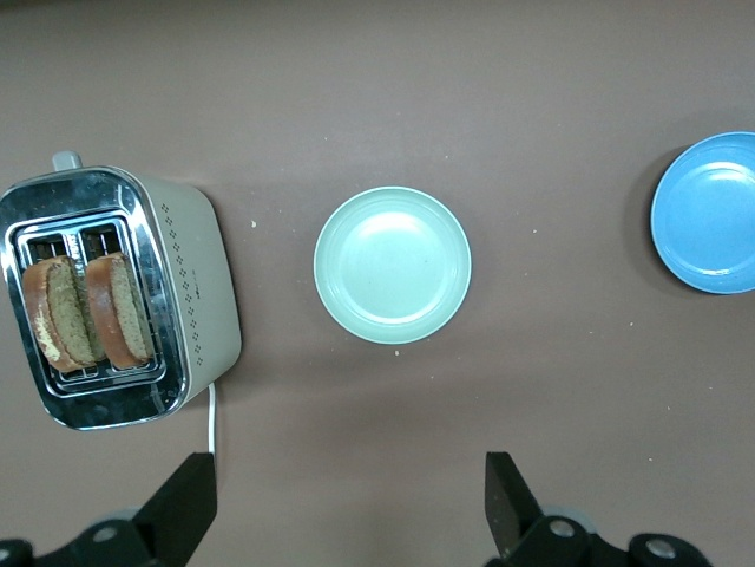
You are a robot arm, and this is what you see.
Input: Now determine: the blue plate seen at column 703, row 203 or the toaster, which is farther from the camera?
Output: It's the blue plate.
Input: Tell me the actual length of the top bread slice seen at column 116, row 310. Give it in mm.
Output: I'd say 102 millimeters.
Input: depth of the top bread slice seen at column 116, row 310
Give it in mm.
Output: I'd say 397 millimeters.
